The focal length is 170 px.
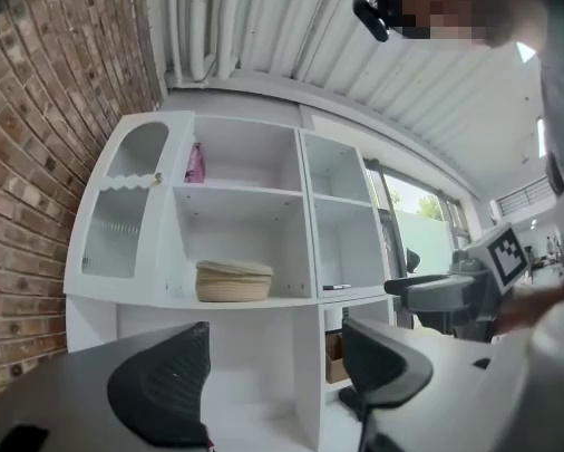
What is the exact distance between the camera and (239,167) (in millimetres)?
772

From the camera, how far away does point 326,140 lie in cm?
67.0

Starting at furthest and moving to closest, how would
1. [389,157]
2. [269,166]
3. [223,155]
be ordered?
[389,157] > [269,166] > [223,155]

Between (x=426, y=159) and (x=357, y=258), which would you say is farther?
(x=426, y=159)

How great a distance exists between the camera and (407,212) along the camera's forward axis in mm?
1751

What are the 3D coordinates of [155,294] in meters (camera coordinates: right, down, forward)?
(-0.284, 0.146, 0.303)

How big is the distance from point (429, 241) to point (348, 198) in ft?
6.192

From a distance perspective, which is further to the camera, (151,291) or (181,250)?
(181,250)

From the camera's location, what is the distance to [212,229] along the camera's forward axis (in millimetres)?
642

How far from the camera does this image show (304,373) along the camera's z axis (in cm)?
42.3

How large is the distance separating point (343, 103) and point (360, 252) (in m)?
1.372

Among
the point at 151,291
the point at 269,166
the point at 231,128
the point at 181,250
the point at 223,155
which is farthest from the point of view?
the point at 269,166

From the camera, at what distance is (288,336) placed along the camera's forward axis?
0.642 meters

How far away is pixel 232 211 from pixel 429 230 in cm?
244.6

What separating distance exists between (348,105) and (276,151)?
3.645ft

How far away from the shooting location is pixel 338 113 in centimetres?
133.1

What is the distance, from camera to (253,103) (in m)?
1.145

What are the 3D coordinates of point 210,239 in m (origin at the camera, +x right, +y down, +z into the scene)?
(-0.282, 0.049, 0.627)

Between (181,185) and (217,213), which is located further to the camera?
(217,213)

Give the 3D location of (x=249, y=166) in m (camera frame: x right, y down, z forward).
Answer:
(-0.156, -0.286, 0.790)

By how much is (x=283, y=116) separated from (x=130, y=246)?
1260 millimetres

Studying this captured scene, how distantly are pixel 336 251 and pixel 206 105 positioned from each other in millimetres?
1267

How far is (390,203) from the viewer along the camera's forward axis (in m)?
1.609
